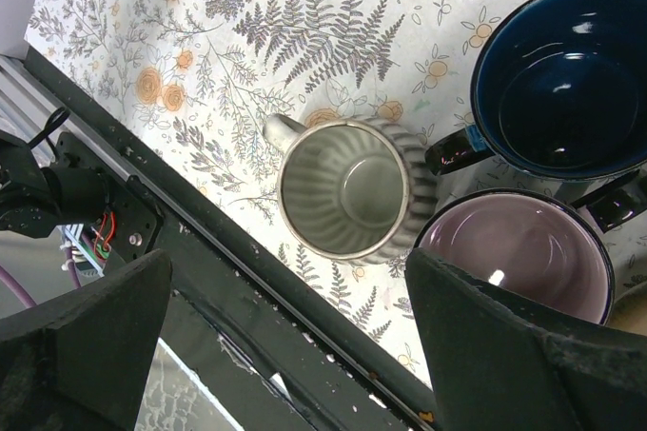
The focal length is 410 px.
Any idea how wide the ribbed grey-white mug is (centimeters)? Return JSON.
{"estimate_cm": 9.9}
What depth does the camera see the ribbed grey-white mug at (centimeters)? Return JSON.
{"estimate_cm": 31.8}
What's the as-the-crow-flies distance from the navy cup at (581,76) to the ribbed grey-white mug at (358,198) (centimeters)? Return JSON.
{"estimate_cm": 16.0}
